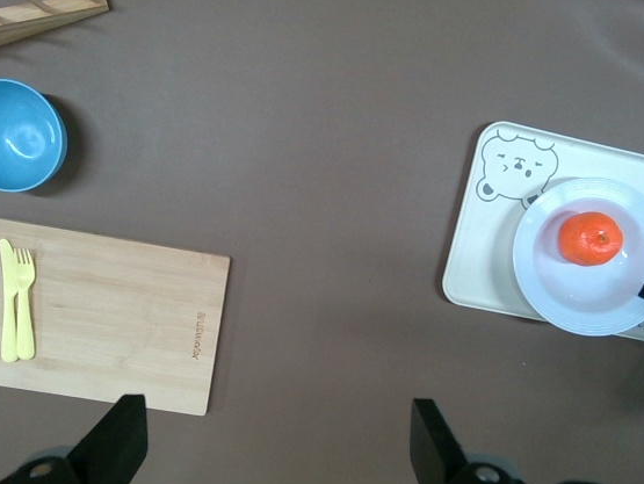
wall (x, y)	Wall not visible.
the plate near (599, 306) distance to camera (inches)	27.0
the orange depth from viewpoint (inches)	24.0
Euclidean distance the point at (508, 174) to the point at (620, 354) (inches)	13.4
